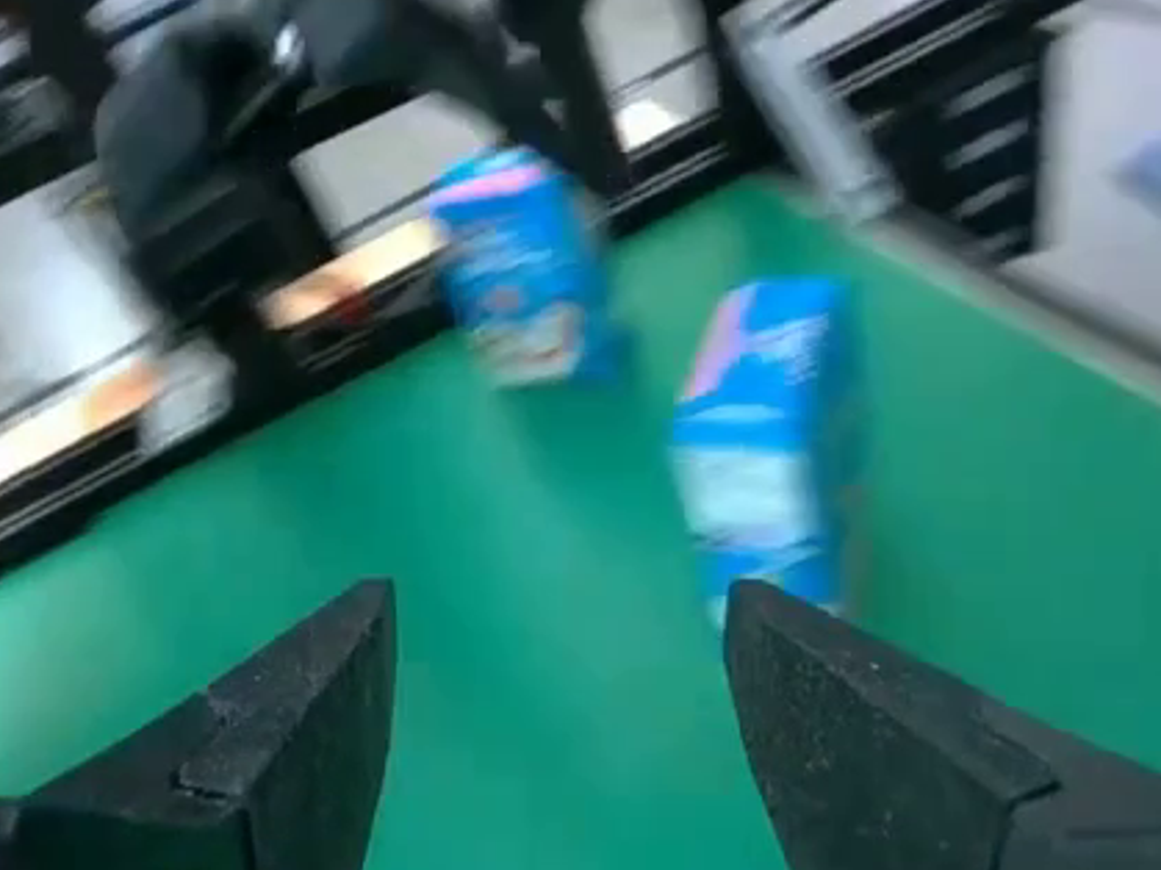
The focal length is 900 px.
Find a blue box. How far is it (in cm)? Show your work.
Position in the image: (525, 281)
Endpoints: (498, 154), (547, 381)
Apparent span = √((547 - 498)² + (381 - 154)²) = 232 px
True span ≈ 12.7 cm
Distance = focal length · true span / apparent span = 900 · 12.7 / 232 = 49.3 cm
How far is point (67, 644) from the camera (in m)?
0.501
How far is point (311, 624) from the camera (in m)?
0.091
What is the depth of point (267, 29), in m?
0.222
